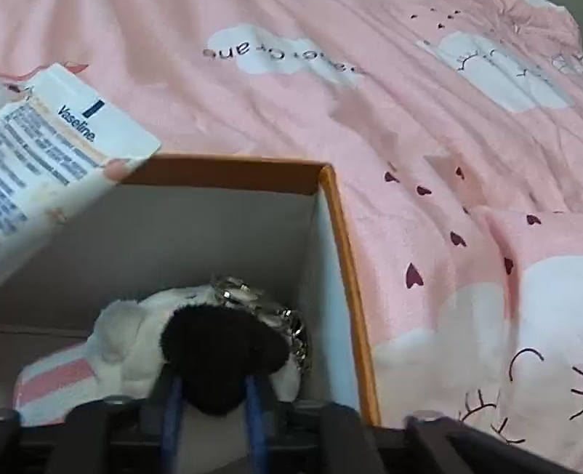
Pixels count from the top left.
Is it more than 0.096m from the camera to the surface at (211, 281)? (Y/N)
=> Y
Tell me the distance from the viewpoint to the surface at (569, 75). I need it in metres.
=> 0.800m
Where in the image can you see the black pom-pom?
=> (219, 352)
